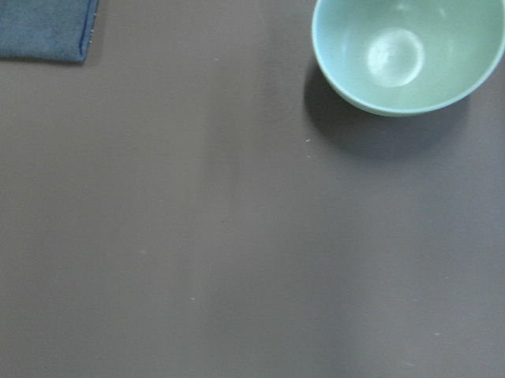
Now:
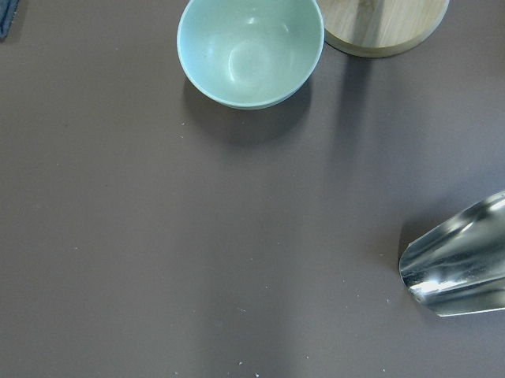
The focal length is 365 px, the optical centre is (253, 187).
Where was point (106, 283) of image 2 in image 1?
[236, 340]
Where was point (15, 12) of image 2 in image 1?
[92, 29]
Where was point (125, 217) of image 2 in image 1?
[250, 259]
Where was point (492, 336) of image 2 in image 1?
out of view
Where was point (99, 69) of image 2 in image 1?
[198, 86]
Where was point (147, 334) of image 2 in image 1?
out of view
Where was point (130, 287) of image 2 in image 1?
[265, 343]
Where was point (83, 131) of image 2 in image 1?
[187, 160]
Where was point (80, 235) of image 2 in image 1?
[198, 283]
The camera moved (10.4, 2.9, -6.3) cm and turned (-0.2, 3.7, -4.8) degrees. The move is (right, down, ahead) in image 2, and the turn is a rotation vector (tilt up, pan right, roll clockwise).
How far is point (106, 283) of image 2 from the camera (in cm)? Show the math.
In image 1: (236, 340)
Lens distortion: small
Corrected for the turn = (236, 340) rotated by (0.2, -3.7, 4.8) degrees = (200, 336)
Shift in x = 200 − 106 = 94 px
Pixels from centre = 200 − 253 = -53 px
Depth = (focal length × move right − pixels from centre × move ahead) ÷ shift = (365 × 10.4 − (-53) × (-6.3)) ÷ 94 = (3796 − 333.9) ÷ 94 = 3462.1 ÷ 94 = 36.8 cm
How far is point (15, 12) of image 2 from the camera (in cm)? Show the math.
In image 1: (92, 29)
Lens distortion: small
Corrected for the turn = (92, 29) rotated by (0.2, -3.7, 4.8) degrees = (77, 8)
Shift in x = 77 − 15 = 62 px
Pixels from centre = 77 − 253 = -176 px
Depth = (focal length × move right − pixels from centre × move ahead) ÷ shift = (365 × 10.4 − (-176) × (-6.3)) ÷ 62 = (3796 − 1108.8) ÷ 62 = 2687.2 ÷ 62 = 43.3 cm
